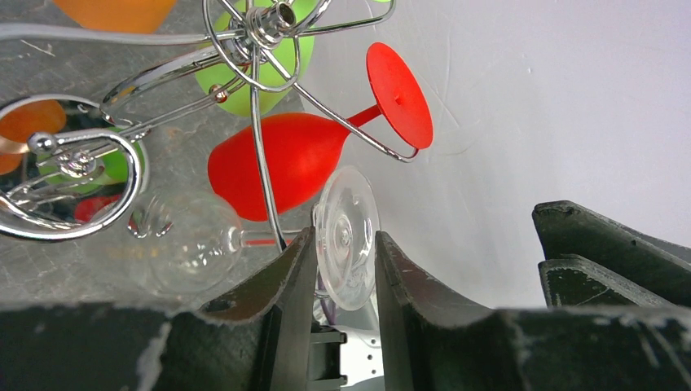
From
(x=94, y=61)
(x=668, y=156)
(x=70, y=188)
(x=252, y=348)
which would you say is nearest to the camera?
(x=252, y=348)

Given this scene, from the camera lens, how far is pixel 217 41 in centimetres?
14.7

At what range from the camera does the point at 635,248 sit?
0.132m

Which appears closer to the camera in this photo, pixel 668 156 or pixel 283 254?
pixel 283 254

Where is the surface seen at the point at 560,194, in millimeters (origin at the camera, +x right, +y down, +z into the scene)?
(301, -3, 504)

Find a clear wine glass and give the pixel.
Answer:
[187, 248]

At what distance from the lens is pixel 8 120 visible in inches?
12.68

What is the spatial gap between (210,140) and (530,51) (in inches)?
17.74

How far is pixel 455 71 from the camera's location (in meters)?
0.523

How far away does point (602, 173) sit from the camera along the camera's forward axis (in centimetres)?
46.6

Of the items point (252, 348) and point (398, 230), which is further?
point (398, 230)

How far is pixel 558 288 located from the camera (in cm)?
11.8

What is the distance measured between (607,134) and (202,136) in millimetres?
535

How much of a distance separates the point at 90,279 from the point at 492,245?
0.553 metres

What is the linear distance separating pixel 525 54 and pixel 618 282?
0.441 meters

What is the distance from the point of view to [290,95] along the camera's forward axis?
24.88 inches

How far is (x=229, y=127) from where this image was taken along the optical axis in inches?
20.42

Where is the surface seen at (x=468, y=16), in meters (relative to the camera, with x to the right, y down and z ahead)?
(0.164, -0.252, 0.490)
